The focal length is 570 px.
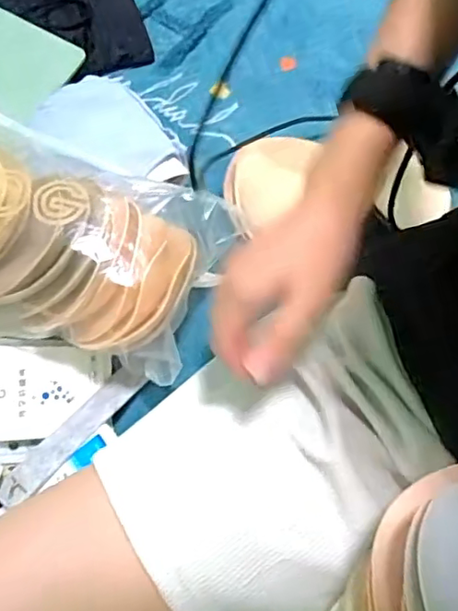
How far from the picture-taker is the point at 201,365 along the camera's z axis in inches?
20.09

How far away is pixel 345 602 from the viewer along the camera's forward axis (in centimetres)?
36.8

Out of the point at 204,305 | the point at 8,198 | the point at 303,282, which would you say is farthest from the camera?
the point at 204,305

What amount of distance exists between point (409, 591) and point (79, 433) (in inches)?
10.24

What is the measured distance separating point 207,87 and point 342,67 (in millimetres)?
152

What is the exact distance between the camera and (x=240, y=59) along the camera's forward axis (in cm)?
65.1

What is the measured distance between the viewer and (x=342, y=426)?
0.391 metres

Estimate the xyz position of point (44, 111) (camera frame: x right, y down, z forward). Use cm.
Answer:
(-18.7, -19.8, 55.8)

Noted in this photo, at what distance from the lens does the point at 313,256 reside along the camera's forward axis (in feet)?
1.142

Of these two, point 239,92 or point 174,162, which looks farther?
point 239,92

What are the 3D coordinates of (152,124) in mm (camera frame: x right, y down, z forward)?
(-78, -184, 567)

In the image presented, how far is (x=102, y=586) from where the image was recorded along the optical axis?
0.376 metres

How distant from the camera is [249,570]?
37.4 centimetres

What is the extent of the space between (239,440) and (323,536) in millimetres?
79

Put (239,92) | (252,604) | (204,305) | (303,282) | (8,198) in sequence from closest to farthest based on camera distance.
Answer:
(303,282)
(252,604)
(8,198)
(204,305)
(239,92)

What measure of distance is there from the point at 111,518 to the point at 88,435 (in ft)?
0.288

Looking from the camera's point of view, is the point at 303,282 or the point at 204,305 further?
the point at 204,305

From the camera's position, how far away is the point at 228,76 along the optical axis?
64.2cm

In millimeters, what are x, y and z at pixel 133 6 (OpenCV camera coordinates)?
(-119, -369, 677)

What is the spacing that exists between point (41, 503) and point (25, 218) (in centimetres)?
21.6

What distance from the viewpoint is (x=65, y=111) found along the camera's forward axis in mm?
557

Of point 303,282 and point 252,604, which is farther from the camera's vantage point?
point 252,604

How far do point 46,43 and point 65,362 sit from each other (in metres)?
0.375
